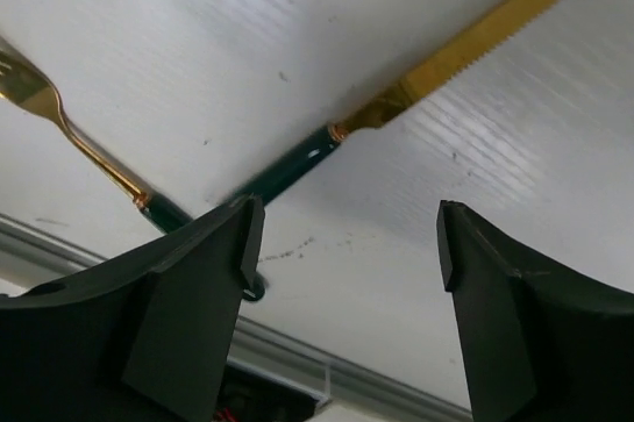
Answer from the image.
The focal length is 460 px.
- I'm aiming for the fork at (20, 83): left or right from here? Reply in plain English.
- The answer is left.
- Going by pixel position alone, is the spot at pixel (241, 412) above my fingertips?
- No.
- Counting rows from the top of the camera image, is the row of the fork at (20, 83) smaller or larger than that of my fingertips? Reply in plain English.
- The row number is smaller for the fork at (20, 83).
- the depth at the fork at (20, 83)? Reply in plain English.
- 179 mm.
